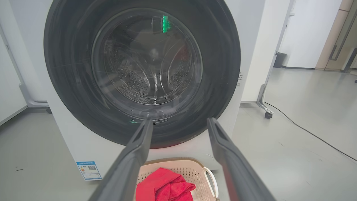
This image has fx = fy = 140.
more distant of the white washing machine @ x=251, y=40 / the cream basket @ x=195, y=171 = cream basket
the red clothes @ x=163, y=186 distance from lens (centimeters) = 40.8
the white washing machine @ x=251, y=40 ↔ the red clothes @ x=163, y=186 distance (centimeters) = 48.1
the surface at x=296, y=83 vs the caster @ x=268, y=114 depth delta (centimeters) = 95.8
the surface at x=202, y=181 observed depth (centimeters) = 45.5
